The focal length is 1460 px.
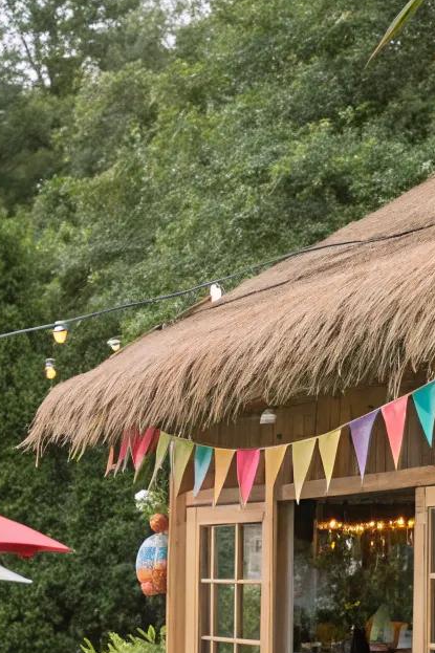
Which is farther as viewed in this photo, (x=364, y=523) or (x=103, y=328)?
(x=103, y=328)

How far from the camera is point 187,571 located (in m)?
8.13

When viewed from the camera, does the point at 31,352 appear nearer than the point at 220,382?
No

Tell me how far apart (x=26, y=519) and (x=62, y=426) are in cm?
566

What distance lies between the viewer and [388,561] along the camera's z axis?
10.6 meters

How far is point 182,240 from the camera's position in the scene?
12626 mm

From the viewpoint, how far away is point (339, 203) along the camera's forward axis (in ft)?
38.7

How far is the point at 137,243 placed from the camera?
14.9 meters

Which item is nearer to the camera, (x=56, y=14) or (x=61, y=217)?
(x=61, y=217)

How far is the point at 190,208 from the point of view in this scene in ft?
41.8

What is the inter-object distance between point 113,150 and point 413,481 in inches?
516

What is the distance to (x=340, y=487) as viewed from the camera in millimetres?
6784

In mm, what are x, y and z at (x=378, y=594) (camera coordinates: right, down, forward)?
(1184, 1969, 10588)

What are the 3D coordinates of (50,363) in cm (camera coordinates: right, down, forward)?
(-116, 26, 1034)

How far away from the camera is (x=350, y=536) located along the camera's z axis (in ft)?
35.6

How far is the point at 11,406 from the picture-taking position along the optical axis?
13708 mm

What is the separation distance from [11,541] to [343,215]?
11.8ft

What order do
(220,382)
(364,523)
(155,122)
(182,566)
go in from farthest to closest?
(155,122) > (364,523) > (182,566) > (220,382)

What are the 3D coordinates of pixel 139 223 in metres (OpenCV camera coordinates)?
(-0.77, -1.02, 14.91)

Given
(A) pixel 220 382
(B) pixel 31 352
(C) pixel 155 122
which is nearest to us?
(A) pixel 220 382

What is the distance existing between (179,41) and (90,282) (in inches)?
269

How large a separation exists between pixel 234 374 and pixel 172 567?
2.05m

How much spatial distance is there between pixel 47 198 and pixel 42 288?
4.55 metres
